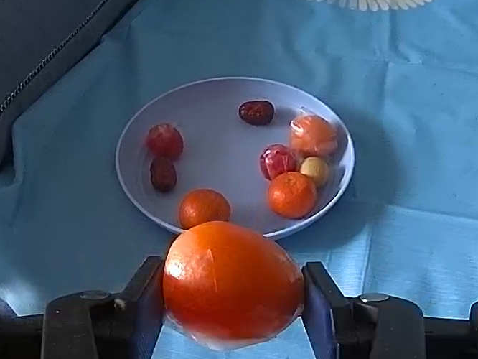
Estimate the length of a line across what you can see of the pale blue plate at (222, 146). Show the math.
True size ≈ 19.8 cm
Opposite edges: (116, 148), (353, 165)
Size in pixels = √((353 - 116)² + (165 - 148)²) = 238 px
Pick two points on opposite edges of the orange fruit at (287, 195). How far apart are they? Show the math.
True size ≈ 3.8 cm
Opposite edges: (267, 195), (316, 195)
Size in pixels = 316 - 267 = 49 px
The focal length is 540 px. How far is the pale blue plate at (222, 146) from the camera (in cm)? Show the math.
Distance from the camera = focal length × true size / size in pixels = 540 × 19.8 / 238 = 44.9 cm
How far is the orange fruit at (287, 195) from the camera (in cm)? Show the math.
Distance from the camera = focal length × true size / size in pixels = 540 × 3.8 / 49 = 41.9 cm
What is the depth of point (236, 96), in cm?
51.5
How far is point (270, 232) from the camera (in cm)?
40.0
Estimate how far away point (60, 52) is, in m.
0.561
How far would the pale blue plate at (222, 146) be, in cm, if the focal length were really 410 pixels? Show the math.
Distance from the camera = focal length × true size / size in pixels = 410 × 19.8 / 238 = 34.1 cm
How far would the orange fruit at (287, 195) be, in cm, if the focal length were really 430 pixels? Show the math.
Distance from the camera = focal length × true size / size in pixels = 430 × 3.8 / 49 = 33.3 cm
